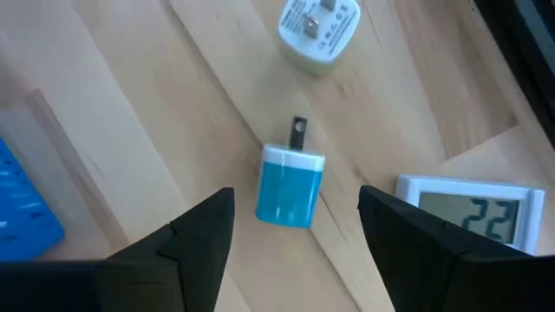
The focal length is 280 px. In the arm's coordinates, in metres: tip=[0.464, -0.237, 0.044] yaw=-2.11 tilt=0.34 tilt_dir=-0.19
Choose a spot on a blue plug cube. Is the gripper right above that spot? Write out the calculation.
Blue plug cube: pixel (290, 184)
Going straight down, the gripper lands at: (304, 192)
Offset right in the image: about -0.007 m
Offset up in the image: about 0.003 m
Image right, in the arm's axes = (cos(yaw), sin(yaw)) = (cos(-2.11), sin(-2.11)) = (-0.513, -0.858)
Image up, in the arm's axes = (-sin(yaw), cos(yaw)) = (0.858, -0.513)
Move = offset right * image right + offset up * image up = -0.007 * (-0.513, -0.858) + 0.003 * (0.858, -0.513) = (0.006, 0.004) m
Target = tip + move = (0.464, -0.237) + (0.006, 0.004) = (0.470, -0.233) m
Distance to move = sqrt(0.006^2 + 0.004^2) = 0.007 m
Lined up (within 0.02 m)? 0.007 < 0.02, so yes
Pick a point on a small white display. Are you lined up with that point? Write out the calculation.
Small white display: pixel (473, 212)
Going straight down, the gripper lands at: (304, 192)
Offset right in the image: about 0.084 m
Offset up in the image: about -0.013 m
Image right, in the arm's axes = (cos(yaw), sin(yaw)) = (cos(-2.11), sin(-2.11)) = (-0.513, -0.858)
Image up, in the arm's axes = (-sin(yaw), cos(yaw)) = (0.858, -0.513)
Move = offset right * image right + offset up * image up = 0.084 * (-0.513, -0.858) + (-0.013) * (0.858, -0.513) = (-0.054, -0.065) m
Target = tip + move = (0.464, -0.237) + (-0.054, -0.065) = (0.410, -0.302) m
Distance to move = sqrt((-0.054)^2 + (-0.065)^2) = 0.085 m
Lined up (within 0.02 m)? 0.085 >= 0.02, so no
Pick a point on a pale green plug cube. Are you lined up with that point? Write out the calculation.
Pale green plug cube: pixel (320, 31)
Going straight down, the gripper lands at: (304, 192)
Offset right in the image: about 0.007 m
Offset up in the image: about 0.068 m
Image right, in the arm's axes = (cos(yaw), sin(yaw)) = (cos(-2.11), sin(-2.11)) = (-0.513, -0.858)
Image up, in the arm's axes = (-sin(yaw), cos(yaw)) = (0.858, -0.513)
Move = offset right * image right + offset up * image up = 0.007 * (-0.513, -0.858) + 0.068 * (0.858, -0.513) = (0.055, -0.041) m
Target = tip + move = (0.464, -0.237) + (0.055, -0.041) = (0.519, -0.278) m
Distance to move = sqrt(0.055^2 + (-0.041)^2) = 0.069 m
Lined up (within 0.02 m)? 0.069 >= 0.02, so no
